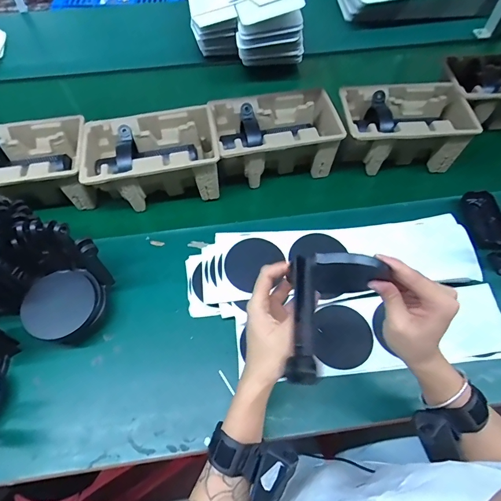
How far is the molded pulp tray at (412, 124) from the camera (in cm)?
66.2
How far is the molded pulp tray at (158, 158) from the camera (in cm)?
63.5
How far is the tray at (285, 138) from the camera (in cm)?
65.8
